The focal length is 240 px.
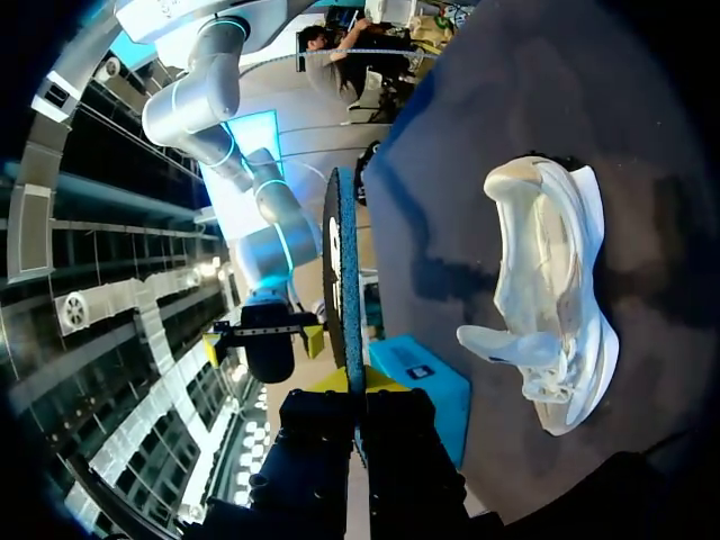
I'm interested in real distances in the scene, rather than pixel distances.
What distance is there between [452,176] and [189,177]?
6718 millimetres

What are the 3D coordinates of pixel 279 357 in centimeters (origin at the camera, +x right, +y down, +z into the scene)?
(-10.5, 10.9, 29.4)

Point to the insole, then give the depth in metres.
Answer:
(344,281), 0.088 metres

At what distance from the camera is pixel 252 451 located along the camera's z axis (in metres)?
4.413

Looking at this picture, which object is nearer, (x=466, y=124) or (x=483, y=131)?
(x=483, y=131)

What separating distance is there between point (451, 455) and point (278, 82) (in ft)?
9.887

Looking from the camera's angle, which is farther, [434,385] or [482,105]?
[434,385]

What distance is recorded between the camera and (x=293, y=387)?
2.434 m

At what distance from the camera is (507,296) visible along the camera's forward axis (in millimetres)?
182

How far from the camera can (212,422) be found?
4.349m

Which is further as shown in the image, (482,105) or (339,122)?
(339,122)

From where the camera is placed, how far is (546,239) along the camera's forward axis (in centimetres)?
18.2

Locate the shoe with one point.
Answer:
(552, 314)

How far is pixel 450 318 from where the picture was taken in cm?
47.8

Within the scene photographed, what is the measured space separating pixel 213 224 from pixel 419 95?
687.7 centimetres

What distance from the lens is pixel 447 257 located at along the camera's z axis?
460mm

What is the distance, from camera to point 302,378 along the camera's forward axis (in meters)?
2.517

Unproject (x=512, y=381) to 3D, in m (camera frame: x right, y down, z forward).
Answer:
(0.242, 0.167, 0.290)

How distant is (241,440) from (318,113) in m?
7.069
